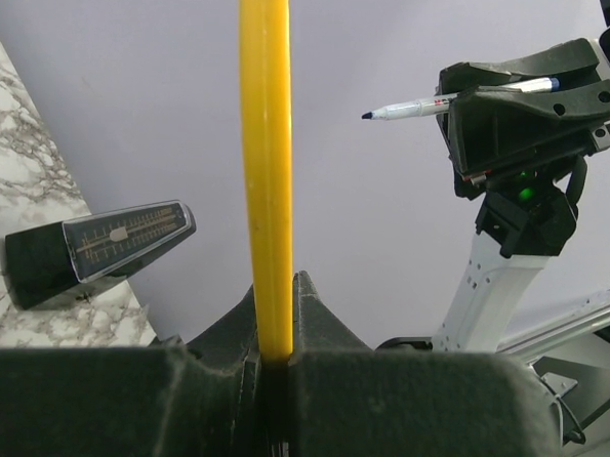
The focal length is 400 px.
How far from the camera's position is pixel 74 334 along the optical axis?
1.686ft

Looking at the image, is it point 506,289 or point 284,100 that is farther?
point 506,289

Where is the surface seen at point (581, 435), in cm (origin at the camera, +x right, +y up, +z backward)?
(42.0, -31.5, -60.4)

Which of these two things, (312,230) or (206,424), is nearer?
(206,424)

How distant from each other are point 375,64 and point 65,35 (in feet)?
1.760

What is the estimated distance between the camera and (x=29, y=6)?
662mm

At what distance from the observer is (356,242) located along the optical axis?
0.774 m

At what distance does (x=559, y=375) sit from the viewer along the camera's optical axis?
78.2 centimetres

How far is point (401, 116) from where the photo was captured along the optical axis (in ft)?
0.731

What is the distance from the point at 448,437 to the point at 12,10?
2.911 feet

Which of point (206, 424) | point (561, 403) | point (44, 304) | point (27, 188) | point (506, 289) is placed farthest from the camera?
point (561, 403)

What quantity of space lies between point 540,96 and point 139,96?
2.140ft

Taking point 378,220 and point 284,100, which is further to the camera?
point 378,220

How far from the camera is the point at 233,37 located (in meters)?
0.692

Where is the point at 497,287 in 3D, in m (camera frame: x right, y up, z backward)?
(0.200, -0.061, -0.415)

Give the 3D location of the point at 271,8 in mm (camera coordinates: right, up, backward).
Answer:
(-5, 32, -59)

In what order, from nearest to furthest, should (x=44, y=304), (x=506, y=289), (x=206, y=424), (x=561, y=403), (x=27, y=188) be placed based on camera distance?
(x=206, y=424)
(x=506, y=289)
(x=44, y=304)
(x=27, y=188)
(x=561, y=403)

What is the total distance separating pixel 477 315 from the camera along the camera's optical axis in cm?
43.6

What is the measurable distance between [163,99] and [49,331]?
0.423 m

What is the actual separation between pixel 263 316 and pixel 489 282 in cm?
39.4

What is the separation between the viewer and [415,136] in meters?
0.741

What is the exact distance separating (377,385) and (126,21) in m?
0.805

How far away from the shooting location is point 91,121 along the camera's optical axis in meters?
0.700
